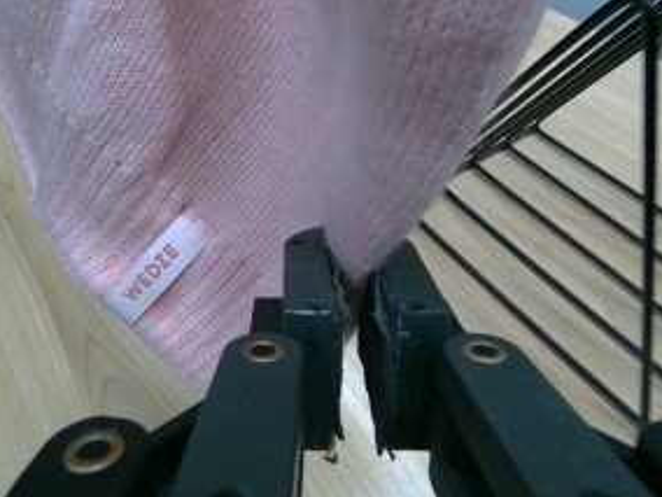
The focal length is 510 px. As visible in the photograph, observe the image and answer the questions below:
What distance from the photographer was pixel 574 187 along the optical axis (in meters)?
0.33

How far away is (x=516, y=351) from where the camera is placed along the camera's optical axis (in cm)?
7.0

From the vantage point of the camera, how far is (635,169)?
1.120ft

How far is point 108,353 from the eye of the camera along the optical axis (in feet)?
0.85

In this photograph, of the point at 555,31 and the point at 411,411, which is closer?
the point at 411,411

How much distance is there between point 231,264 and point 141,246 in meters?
0.03

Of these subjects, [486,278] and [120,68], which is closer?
[120,68]

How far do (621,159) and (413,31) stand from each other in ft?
1.12

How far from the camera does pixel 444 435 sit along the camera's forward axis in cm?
7.2

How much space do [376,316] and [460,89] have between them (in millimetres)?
38

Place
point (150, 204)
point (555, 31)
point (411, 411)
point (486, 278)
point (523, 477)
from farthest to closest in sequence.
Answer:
point (555, 31), point (486, 278), point (150, 204), point (411, 411), point (523, 477)

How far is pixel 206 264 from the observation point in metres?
0.15

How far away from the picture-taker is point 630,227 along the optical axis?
1.016 feet

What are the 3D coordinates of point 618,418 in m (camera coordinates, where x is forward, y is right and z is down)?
(0.243, 0.133, 0.079)

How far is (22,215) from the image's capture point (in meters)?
0.32

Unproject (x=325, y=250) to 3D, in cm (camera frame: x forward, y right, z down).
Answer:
(9.6, -0.1, 0.0)

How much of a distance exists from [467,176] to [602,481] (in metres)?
0.30

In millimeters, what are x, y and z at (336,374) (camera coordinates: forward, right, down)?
(81, 1, 20)

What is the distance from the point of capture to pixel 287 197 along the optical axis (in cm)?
12.5

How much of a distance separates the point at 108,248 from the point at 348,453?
0.14 meters

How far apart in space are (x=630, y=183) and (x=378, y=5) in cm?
32.8

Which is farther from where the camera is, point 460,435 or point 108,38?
point 108,38

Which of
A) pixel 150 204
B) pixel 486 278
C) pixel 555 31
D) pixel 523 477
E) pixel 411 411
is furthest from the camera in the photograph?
pixel 555 31
